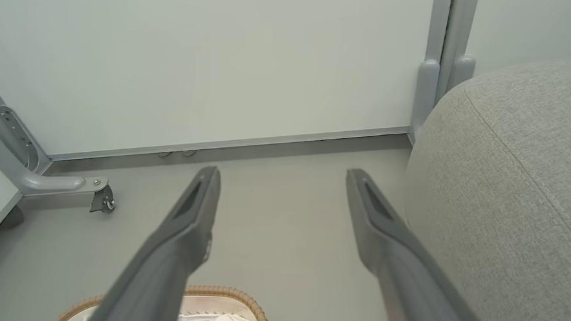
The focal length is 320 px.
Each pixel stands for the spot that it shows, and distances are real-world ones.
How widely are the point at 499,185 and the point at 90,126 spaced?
81.5 cm

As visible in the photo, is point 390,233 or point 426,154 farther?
point 426,154

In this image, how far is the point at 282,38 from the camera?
60.5cm

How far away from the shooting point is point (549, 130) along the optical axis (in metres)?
0.280

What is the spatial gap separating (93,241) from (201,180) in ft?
2.373

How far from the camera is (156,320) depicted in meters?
0.064

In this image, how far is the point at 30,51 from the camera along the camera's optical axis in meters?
0.625

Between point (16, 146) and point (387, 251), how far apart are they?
962 mm

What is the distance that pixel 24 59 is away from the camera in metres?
0.636

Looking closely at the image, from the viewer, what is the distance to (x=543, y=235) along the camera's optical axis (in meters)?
0.237

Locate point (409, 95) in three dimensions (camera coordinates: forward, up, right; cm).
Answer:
(68.1, 13.8, 26.2)

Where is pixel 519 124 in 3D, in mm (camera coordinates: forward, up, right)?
(300, 34, 217)

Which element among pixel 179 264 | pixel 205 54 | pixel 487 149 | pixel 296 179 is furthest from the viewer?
pixel 296 179

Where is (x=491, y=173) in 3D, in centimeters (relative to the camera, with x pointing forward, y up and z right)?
(29.6, -1.2, 18.7)

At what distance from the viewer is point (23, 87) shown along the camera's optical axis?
680 millimetres

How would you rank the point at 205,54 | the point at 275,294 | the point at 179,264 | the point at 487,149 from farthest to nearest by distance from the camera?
the point at 205,54 → the point at 275,294 → the point at 487,149 → the point at 179,264

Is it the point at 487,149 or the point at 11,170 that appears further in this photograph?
the point at 11,170

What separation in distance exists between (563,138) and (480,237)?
107mm

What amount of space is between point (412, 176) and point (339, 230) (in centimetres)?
21.8

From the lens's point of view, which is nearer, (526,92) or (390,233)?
(390,233)

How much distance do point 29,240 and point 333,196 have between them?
0.707 meters

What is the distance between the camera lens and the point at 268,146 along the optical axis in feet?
2.810

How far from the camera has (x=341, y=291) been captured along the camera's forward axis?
541 millimetres
